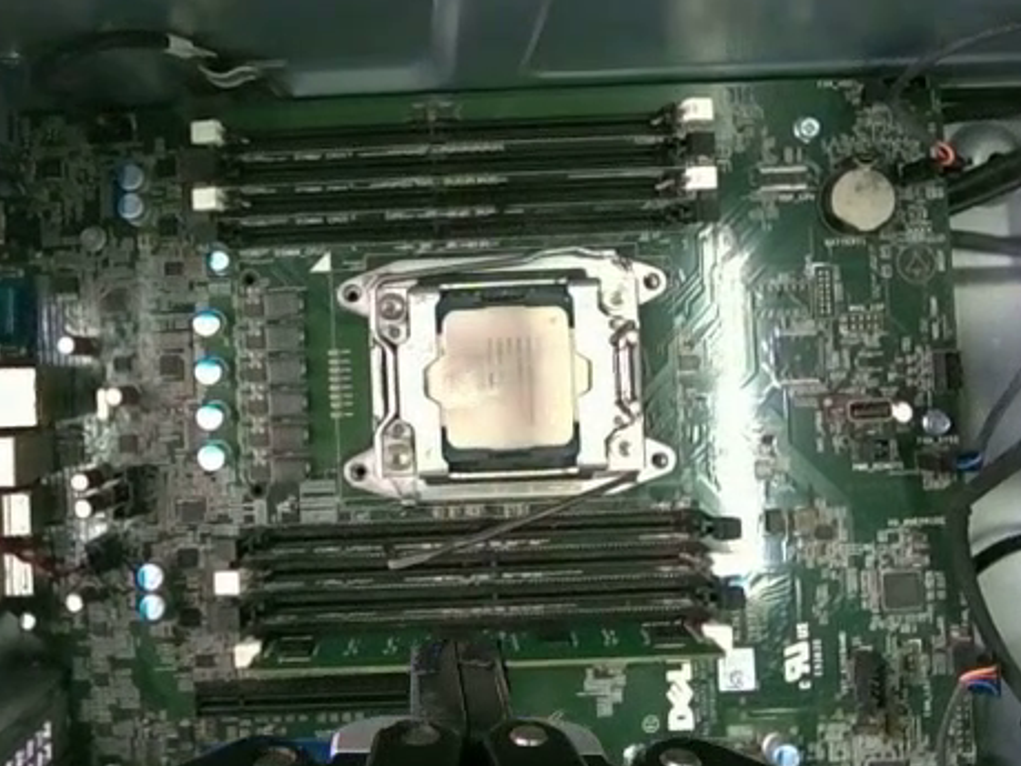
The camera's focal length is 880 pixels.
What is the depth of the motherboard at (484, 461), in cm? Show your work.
Actual size ≈ 28.2 cm
Opposite edges: (55, 469), (954, 453)
Size in the image = √((954 − 55)² + (469 − 453)²) = 899 px
Depth = focal length × actual size / size in the image = 880 × 28.2 / 899 = 27.6 cm
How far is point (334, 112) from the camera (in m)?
0.281
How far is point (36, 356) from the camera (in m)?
0.280
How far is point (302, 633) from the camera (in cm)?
27.4
